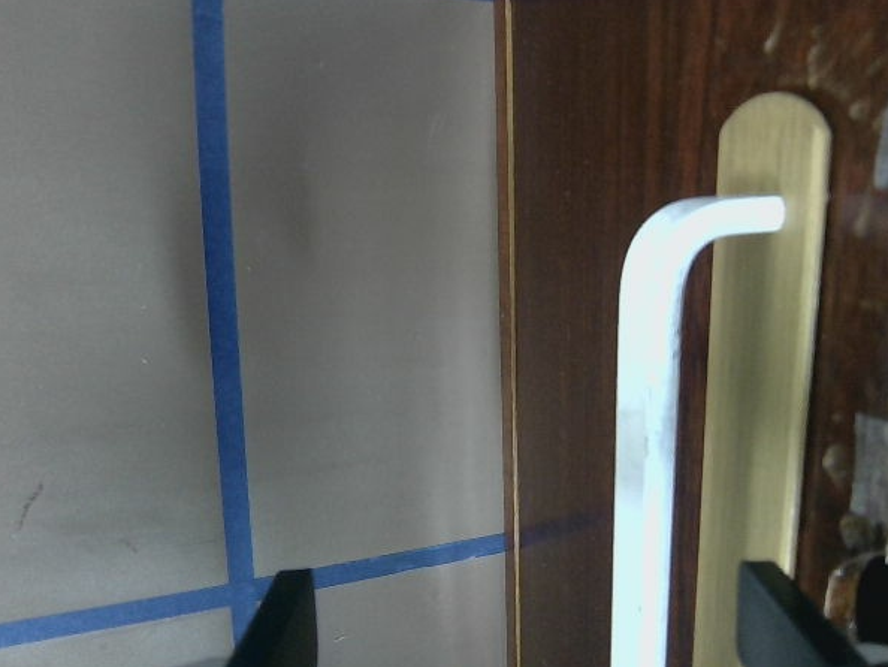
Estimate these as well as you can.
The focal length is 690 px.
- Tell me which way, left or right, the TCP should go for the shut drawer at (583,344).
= right
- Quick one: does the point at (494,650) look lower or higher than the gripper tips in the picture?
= lower
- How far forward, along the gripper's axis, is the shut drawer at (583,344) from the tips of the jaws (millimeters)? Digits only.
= 83
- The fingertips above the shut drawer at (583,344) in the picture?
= no
